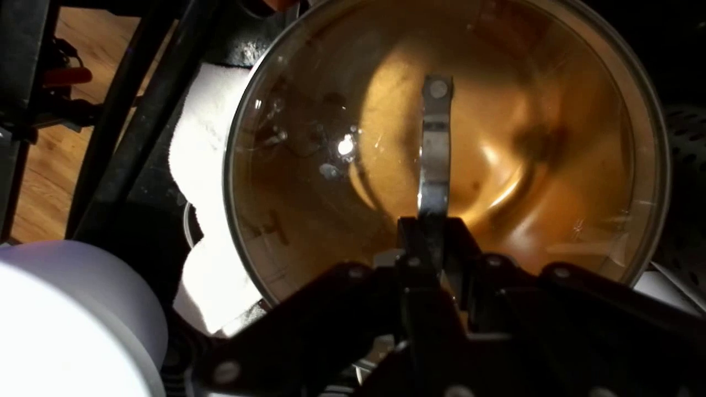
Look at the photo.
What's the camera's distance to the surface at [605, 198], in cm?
About 20.5 cm
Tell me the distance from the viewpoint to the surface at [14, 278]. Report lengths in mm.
About 293 mm
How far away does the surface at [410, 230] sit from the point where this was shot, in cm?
About 15.5 cm
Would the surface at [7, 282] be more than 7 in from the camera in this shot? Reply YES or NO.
YES
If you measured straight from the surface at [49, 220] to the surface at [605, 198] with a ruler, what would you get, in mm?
About 1703 mm
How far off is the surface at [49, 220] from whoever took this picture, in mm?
About 1415 mm
